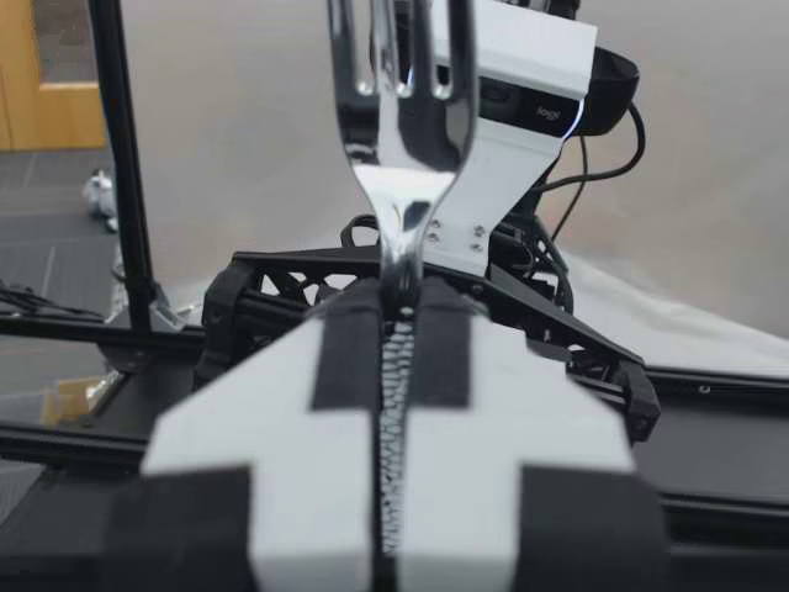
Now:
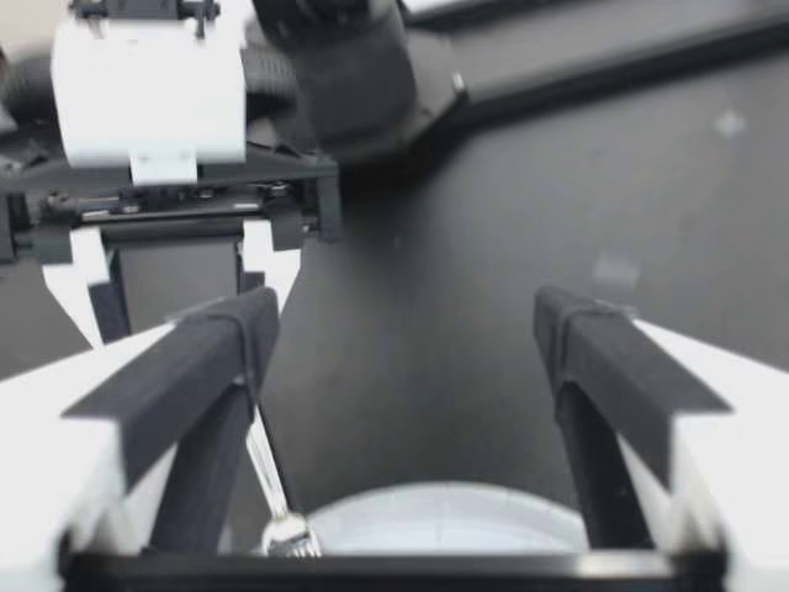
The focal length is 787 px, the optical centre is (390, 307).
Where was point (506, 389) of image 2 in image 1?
out of view
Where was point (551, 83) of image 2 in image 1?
[709, 506]
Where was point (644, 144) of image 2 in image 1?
out of view
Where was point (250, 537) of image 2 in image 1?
out of view
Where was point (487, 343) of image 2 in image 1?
out of view
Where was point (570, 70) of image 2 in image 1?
[733, 500]
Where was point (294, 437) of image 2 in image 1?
out of view
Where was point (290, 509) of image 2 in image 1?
out of view
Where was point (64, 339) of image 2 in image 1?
out of view
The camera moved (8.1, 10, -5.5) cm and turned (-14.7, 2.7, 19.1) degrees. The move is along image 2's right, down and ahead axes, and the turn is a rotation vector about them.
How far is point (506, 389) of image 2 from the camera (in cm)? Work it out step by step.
Match in image 1: out of view, so can't triangulate
Estimated depth ~ 44.3 cm
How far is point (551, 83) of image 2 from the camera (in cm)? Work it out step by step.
Match in image 1: (709, 506)
Lens distortion: small
Corrected for the turn = (709, 506) rotated by (14.7, -2.7, -19.1) degrees = (676, 197)
Parallax in x = 676 - 551 = 125 px
Pixels from centre = 676 - 390 = 286 px
Depth = (focal length * move right - pixels from centre * move ahead) / parallax = (787 * 8.1 - 286 * (-5.5)) / 125 = (6374.7 - (-1573)) / 125 = 7947.7 / 125 = 63.6 cm
